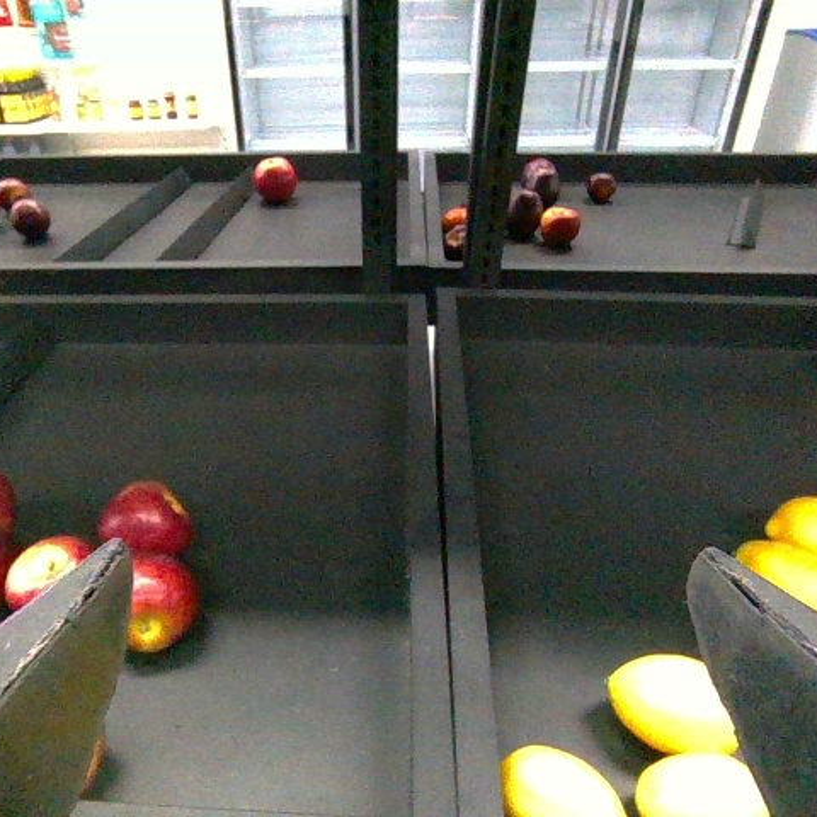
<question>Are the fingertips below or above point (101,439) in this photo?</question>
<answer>below</answer>
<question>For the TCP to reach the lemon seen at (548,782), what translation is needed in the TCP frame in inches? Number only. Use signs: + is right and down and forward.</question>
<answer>(4.4, 13.1, 6.7)</answer>
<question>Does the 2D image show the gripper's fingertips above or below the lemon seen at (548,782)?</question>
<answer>above</answer>
